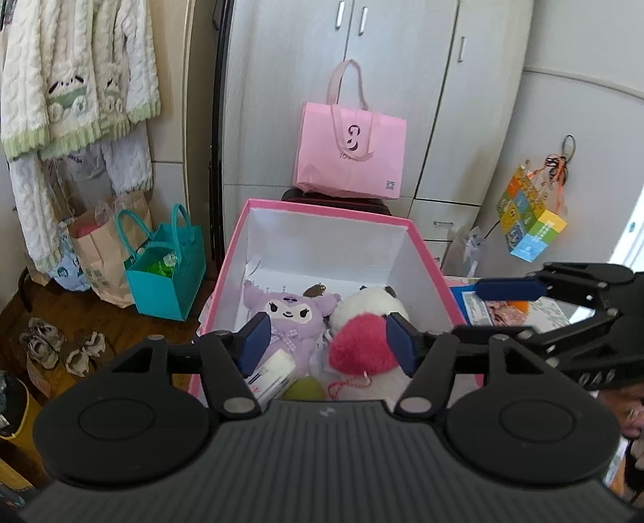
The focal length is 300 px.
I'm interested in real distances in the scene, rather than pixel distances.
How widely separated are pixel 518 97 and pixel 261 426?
4.412 ft

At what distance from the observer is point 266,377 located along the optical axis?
227mm

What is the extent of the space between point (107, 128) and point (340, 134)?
2.236 ft

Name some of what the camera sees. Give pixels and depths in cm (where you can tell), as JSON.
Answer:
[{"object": "teal bag", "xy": [165, 272]}, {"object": "purple plush", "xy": [290, 317], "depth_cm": 29.6}, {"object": "pink box", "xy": [322, 210], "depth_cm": 35.3}, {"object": "tissue pack", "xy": [273, 372], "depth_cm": 22.9}, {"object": "panda plush", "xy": [372, 305], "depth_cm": 28.5}, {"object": "pink tote bag", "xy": [350, 161], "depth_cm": 85.1}]

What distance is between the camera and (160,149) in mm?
954

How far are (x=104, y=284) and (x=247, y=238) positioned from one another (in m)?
0.795

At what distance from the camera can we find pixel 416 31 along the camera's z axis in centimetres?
74.0

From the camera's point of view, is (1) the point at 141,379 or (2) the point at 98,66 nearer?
(1) the point at 141,379

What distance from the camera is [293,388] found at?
236mm

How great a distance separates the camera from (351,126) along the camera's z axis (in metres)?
0.835

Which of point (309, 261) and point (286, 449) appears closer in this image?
point (286, 449)

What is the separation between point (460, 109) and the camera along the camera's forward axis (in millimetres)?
913

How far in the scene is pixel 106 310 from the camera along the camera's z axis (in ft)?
3.279

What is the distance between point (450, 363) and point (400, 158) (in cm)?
86.3

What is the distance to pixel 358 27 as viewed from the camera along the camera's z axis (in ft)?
2.378

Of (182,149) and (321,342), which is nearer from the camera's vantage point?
(321,342)

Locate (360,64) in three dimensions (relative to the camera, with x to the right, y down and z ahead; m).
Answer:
(0.110, -0.566, 0.799)

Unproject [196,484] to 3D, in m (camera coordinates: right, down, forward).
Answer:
(-0.022, 0.040, 0.036)
